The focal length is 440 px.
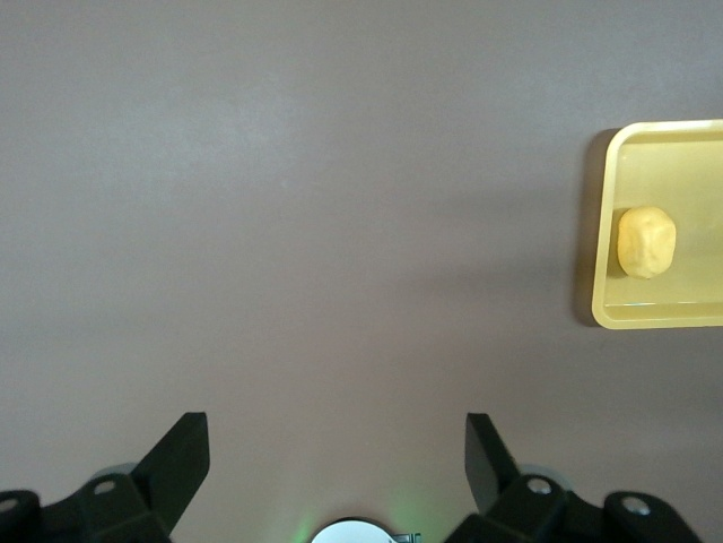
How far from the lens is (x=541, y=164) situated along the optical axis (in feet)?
1.794

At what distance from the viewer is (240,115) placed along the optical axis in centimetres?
53.2

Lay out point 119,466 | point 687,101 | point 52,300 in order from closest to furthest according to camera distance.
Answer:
point 687,101, point 52,300, point 119,466

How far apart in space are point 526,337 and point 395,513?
33.8cm

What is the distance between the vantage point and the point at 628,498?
0.323ft

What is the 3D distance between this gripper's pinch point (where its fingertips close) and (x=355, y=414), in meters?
0.486

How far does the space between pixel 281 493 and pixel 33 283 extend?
1.513 ft

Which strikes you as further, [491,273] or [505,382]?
[505,382]

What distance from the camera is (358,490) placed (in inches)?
26.05

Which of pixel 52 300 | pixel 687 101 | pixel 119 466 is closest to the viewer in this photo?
pixel 687 101

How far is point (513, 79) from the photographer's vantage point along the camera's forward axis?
1.714 feet

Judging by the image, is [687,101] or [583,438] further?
[583,438]

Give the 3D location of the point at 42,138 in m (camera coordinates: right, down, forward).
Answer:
(-0.400, -0.171, 0.538)

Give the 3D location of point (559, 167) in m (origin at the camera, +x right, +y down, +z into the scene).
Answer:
(0.245, -0.136, 0.548)

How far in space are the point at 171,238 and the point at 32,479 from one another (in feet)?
1.469

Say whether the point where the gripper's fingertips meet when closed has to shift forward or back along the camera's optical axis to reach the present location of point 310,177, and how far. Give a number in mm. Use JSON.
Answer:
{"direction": "forward", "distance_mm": 386}

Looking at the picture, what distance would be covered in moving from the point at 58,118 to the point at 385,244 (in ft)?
1.421

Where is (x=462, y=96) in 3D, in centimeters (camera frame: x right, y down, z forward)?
(11.8, -21.7, 52.7)

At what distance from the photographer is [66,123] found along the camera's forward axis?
0.534 meters

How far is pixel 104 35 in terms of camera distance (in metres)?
0.509

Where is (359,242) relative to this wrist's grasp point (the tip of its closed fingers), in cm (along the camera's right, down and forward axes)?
(0.4, -10.6, 40.7)

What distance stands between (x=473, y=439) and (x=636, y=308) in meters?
0.565

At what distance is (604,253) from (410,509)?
468mm

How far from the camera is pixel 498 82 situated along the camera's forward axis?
52.3cm

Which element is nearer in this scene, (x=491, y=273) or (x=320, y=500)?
(x=491, y=273)

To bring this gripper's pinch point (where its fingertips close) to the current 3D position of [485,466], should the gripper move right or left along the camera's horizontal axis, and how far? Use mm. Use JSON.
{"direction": "right", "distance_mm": 45}

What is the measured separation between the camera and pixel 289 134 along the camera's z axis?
0.537 metres
